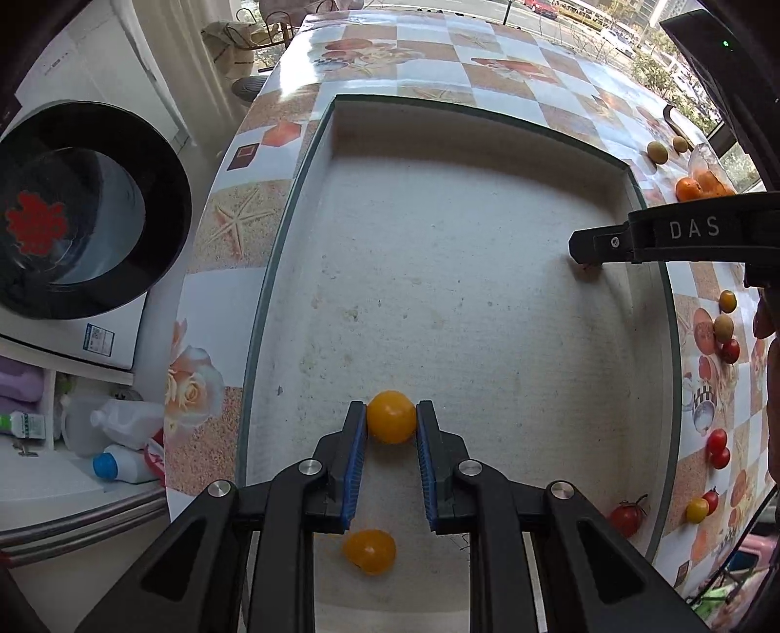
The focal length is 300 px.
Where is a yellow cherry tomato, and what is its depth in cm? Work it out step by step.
Position in the image: (391, 416)
Endpoints: (391, 390), (391, 443)
Size in pixels = 443 − 390 = 53 px
Physical size ≈ 2.1 cm
Distance = focal length × physical size / size in pixels = 300 × 2.1 / 53 = 11.9 cm
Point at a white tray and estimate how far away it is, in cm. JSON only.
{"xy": [423, 273], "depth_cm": 14.5}
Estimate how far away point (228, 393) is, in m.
0.131
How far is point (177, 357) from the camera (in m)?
0.136
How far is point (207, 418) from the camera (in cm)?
12.8
